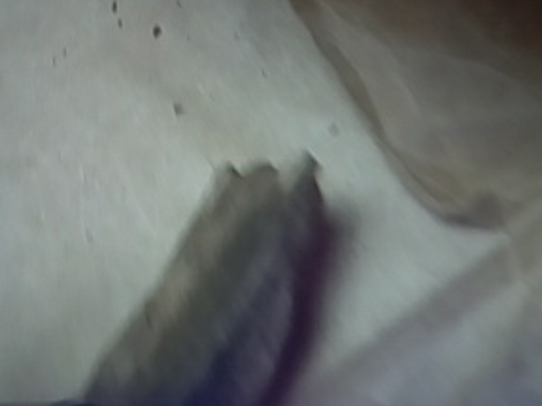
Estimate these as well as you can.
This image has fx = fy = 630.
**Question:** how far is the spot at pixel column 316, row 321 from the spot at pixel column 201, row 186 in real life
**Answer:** About 2.9 centimetres

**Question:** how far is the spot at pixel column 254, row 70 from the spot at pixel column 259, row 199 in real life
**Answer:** About 2.3 centimetres

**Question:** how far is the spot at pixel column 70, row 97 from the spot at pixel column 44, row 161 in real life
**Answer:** About 1.2 centimetres

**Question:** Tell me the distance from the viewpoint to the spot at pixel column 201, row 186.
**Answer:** About 10.5 centimetres

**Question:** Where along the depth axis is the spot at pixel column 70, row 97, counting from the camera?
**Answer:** About 10.9 centimetres

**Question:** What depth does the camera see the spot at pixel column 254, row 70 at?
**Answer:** About 10.8 centimetres

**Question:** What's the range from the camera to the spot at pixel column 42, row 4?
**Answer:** About 11.1 centimetres

